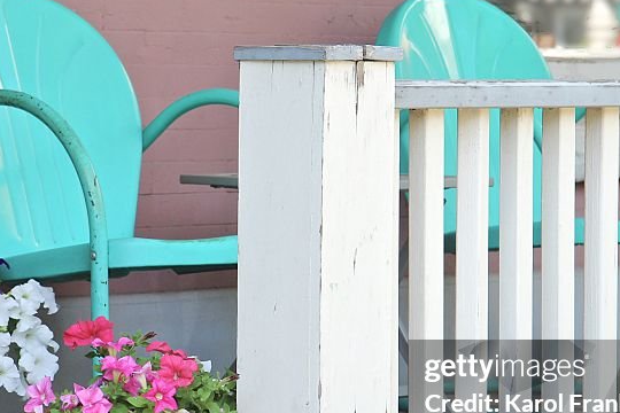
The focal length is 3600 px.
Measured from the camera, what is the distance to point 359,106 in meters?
5.07

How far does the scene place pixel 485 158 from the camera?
18.1ft

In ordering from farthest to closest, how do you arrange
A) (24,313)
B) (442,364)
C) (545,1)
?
(545,1)
(24,313)
(442,364)

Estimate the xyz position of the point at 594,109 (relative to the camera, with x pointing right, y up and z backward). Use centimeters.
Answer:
(46, 16, -589)

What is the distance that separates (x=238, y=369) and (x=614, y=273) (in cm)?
101

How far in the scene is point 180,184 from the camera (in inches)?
328

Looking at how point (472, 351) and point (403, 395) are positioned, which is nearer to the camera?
point (472, 351)

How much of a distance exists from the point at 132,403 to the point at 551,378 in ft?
3.27

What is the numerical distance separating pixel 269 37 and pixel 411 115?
3.27m

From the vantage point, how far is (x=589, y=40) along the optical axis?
33.6ft

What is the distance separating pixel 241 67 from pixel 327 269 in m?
0.38

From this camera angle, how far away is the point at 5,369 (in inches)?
259

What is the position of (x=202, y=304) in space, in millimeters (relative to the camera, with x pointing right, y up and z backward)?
(-250, -229, -8387)

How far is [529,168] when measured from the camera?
566 centimetres

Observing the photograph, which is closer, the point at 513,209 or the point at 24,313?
the point at 513,209

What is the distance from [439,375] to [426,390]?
0.03 m

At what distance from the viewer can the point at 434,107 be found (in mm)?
5308

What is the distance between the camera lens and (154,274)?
8.25 m

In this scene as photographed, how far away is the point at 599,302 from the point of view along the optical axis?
5887 millimetres

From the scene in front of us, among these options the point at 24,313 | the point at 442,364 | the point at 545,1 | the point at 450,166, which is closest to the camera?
the point at 442,364

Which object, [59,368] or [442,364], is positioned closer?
[442,364]

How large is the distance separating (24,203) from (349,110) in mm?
2313

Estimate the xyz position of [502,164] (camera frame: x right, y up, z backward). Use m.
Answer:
(0.31, 0.07, -5.72)
